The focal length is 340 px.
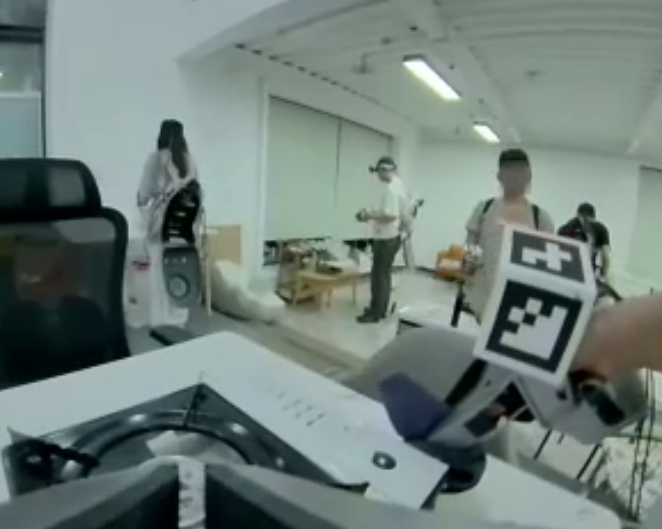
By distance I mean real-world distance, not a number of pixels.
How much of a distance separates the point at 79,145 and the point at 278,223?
2608 mm

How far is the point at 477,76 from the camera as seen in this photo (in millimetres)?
3999

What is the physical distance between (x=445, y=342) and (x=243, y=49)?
3.874 m

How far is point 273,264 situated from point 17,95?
3494mm

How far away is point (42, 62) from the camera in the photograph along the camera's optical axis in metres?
2.083

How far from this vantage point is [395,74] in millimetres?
4279

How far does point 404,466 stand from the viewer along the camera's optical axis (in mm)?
277

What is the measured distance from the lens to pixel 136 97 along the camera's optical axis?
103.77 inches

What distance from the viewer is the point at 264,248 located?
436.2cm

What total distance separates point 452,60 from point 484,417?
422.1 cm

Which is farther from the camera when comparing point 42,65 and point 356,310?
point 356,310

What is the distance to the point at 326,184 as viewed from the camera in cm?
515.2

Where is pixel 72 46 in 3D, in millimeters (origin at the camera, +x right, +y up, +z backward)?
(-1933, 1922, -2084)

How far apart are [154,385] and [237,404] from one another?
0.705 feet

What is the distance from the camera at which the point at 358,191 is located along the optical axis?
5.852m

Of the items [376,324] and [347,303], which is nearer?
[376,324]

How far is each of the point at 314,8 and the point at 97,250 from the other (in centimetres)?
238.4

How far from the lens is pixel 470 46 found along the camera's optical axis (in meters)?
3.228

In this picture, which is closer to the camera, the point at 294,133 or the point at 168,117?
the point at 168,117

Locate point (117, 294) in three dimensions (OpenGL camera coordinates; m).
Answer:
(-0.618, -0.082, -0.882)

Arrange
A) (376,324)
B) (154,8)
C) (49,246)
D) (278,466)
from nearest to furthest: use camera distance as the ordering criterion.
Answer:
1. (278,466)
2. (49,246)
3. (154,8)
4. (376,324)

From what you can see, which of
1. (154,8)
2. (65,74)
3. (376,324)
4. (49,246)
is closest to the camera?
(49,246)

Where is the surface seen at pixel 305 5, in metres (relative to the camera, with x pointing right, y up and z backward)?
(-0.045, 1.823, -2.240)
